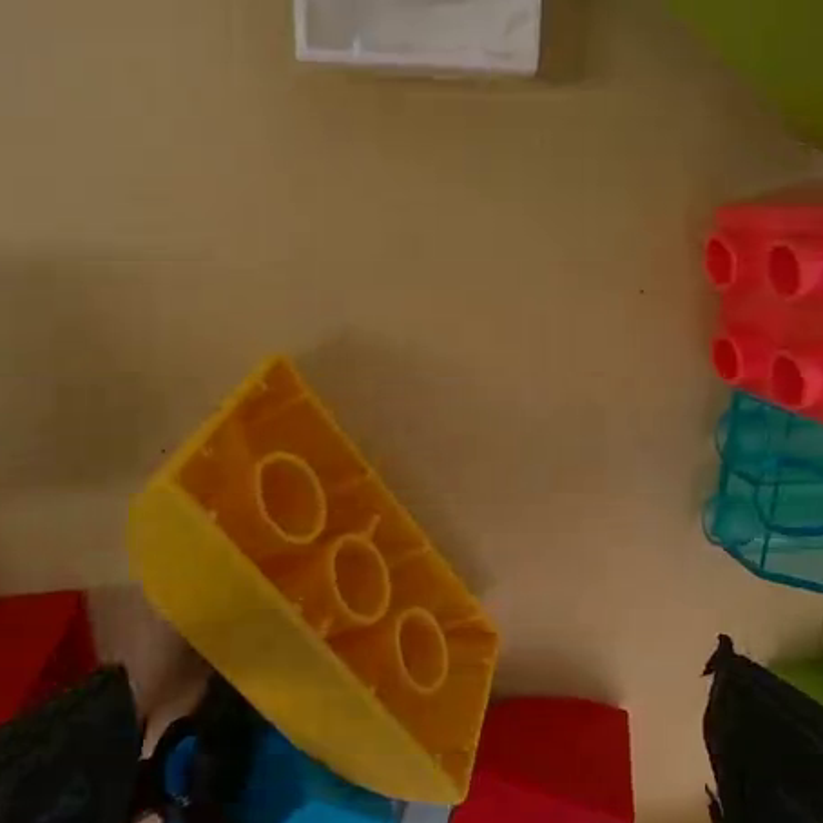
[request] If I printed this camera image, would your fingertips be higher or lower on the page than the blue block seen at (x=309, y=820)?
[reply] higher
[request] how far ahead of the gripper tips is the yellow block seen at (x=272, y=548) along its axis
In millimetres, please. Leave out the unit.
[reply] 8
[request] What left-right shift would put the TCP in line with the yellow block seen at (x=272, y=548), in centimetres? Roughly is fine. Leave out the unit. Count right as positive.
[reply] -2
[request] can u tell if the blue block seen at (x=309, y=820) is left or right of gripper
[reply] left
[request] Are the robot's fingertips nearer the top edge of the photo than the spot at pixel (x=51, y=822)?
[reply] yes
